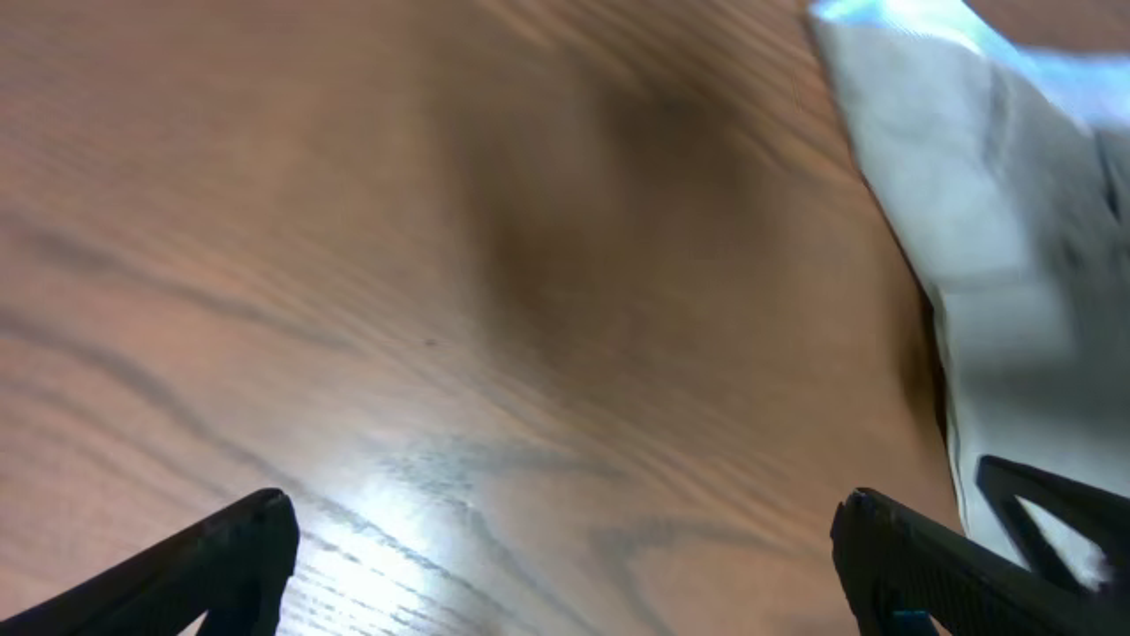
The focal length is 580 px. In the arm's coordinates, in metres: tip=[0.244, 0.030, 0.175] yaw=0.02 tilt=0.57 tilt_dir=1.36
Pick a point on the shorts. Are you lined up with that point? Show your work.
Shorts: at (989, 196)
Spot straight below the gripper: (510, 425)
Gap right in the image ≈ 0.260 m
Gap up in the image ≈ 0.126 m
Image right, in the arm's axes = (cos(yaw), sin(yaw)) = (cos(0.02), sin(0.02)) = (1.000, 0.020)
Image up, in the arm's axes = (-sin(yaw), cos(yaw)) = (-0.020, 1.000)
Move = gap right × image right + gap up × image up = 0.260 × (1.000, 0.020) + 0.126 × (-0.020, 1.000) = (0.257, 0.131) m
Target = tip + move = (0.244, 0.030) + (0.257, 0.131) = (0.501, 0.161) m
Length of the move = √(0.257² + 0.131²) = 0.288 m
Lined up (within 0.02 m)? 0.288 ≥ 0.02, so no
